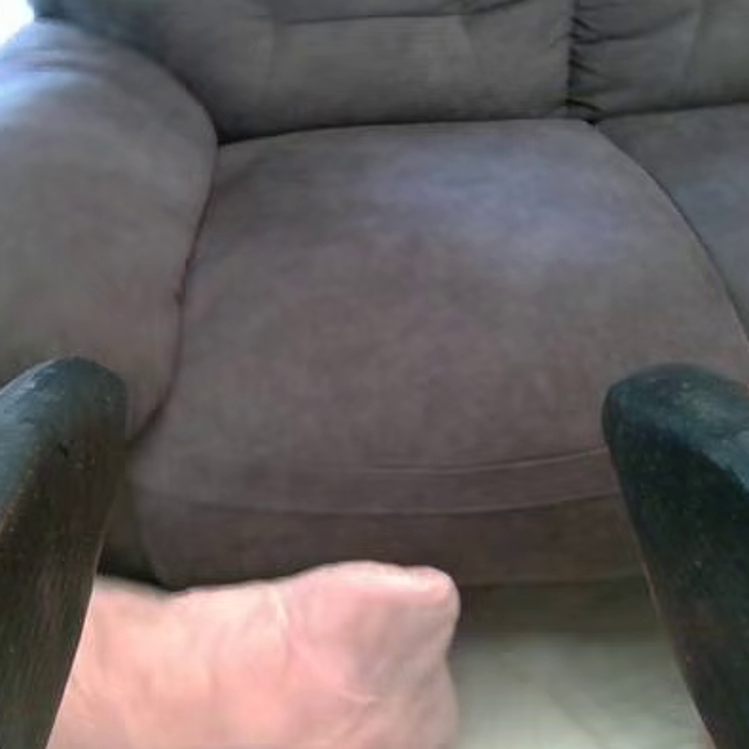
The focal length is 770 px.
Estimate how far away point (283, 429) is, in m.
0.56
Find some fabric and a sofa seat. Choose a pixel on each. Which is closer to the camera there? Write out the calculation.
Fabric: pixel (423, 300), depth ≈ 60.5 cm
Sofa seat: pixel (730, 201), depth ≈ 71.5 cm
Comparison: 60.5 < 71.5
Answer: fabric
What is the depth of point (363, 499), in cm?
56.3
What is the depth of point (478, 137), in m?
0.84
